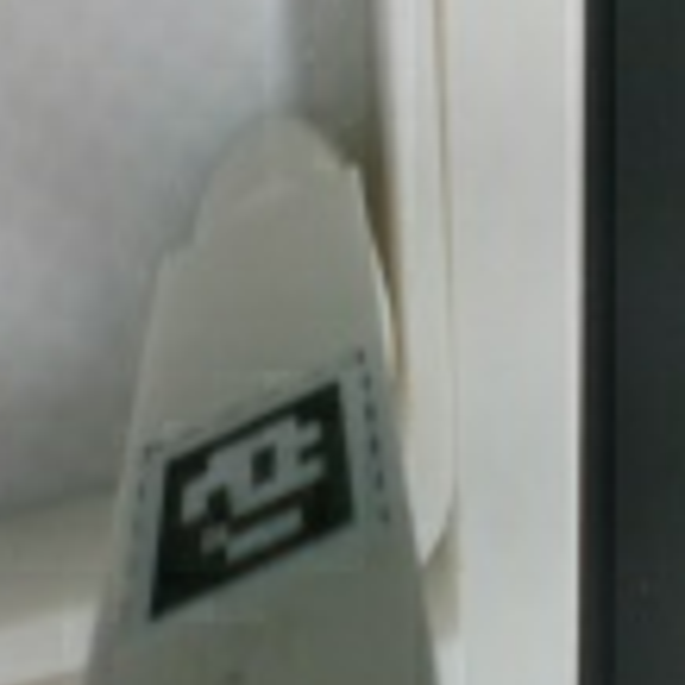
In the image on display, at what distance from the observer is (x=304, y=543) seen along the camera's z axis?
0.326 feet

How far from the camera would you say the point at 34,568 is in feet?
0.56

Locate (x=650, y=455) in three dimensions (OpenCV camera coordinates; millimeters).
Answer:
(60, 13, 196)

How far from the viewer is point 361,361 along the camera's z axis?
12.1 centimetres

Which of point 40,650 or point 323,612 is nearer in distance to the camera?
point 323,612

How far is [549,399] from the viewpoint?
0.16 metres

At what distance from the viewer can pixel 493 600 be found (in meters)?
0.17

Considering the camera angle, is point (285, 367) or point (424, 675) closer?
point (424, 675)

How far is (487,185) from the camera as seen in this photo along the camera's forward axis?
0.15 m

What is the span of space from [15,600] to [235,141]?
0.190ft

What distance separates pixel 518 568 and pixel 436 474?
18 mm

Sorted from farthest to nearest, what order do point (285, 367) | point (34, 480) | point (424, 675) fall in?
point (34, 480), point (285, 367), point (424, 675)

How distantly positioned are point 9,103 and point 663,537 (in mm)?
132

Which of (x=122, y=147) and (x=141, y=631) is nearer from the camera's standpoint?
(x=141, y=631)

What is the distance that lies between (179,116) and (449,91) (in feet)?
0.16

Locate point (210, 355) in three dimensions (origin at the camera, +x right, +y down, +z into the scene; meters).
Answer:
(-0.017, 0.001, 0.128)

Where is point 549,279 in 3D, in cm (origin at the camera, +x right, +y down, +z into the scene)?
(3.3, -0.5, 15.7)

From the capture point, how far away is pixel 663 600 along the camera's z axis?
20.2 cm

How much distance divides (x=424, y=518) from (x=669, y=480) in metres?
0.06

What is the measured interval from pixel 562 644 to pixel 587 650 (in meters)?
0.04

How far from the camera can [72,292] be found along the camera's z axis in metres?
0.18

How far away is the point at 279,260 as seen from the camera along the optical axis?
0.14 m

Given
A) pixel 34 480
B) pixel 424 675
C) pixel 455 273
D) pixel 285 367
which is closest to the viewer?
pixel 424 675
